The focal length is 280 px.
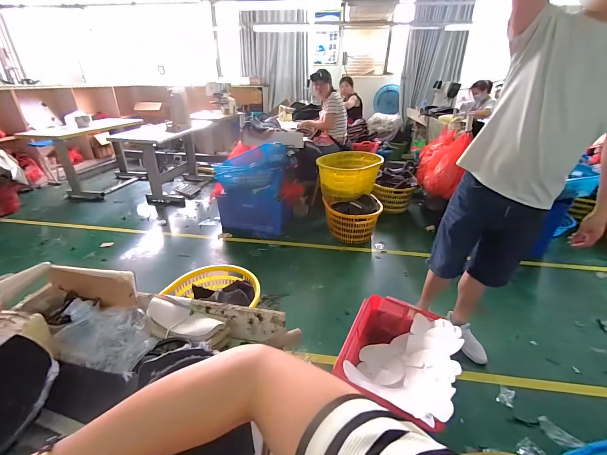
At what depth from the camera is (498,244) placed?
126.9cm

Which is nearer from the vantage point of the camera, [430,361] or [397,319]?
[430,361]

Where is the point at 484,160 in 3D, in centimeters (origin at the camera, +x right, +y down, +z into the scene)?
(68.7, -25.6, 110.3)

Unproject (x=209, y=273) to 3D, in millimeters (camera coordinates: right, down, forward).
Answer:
(-517, 254, 1546)

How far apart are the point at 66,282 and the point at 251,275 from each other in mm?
902

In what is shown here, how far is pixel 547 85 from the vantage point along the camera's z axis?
901mm

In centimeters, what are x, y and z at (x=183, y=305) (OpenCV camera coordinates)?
(-25.1, 16.2, 58.6)

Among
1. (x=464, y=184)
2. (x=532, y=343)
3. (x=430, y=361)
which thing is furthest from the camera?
(x=532, y=343)

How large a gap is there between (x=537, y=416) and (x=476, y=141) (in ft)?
3.809

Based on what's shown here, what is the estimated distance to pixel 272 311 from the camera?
57.2 centimetres

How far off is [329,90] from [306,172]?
2.470 ft

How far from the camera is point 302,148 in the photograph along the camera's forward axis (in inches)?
96.23

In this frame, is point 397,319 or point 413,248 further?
point 413,248

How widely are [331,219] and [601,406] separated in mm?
1712

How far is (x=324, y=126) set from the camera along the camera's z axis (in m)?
2.659

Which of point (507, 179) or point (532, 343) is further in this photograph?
point (532, 343)

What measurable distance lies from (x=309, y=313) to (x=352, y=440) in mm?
1553

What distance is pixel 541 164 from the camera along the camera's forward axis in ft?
3.246

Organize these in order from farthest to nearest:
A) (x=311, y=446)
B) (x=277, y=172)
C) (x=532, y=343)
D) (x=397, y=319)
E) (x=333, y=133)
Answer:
(x=333, y=133) > (x=277, y=172) > (x=532, y=343) > (x=397, y=319) > (x=311, y=446)

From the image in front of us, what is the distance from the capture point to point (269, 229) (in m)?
2.391

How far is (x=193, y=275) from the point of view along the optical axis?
1.517m

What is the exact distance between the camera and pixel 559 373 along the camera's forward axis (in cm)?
145.6

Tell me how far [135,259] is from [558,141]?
2.415m
